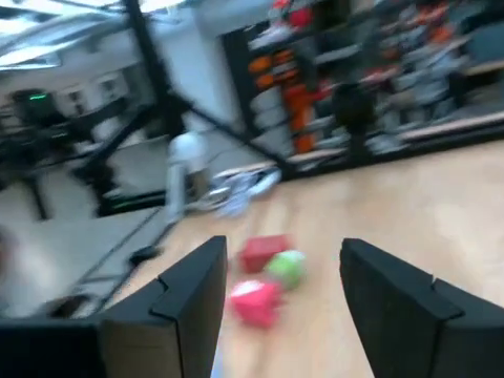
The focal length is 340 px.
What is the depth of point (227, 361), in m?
0.299
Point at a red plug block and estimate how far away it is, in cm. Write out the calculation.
Pixel: (255, 294)
Edge pixels: (252, 324), (257, 280)
Size in pixels = √((257 − 252)² + (324 − 280)²) = 44 px
True size ≈ 4.2 cm
Distance = focal length × true size ÷ size in pixels = 340 × 4.2 ÷ 44 = 32.5 cm
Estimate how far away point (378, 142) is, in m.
0.669
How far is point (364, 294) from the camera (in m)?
0.085
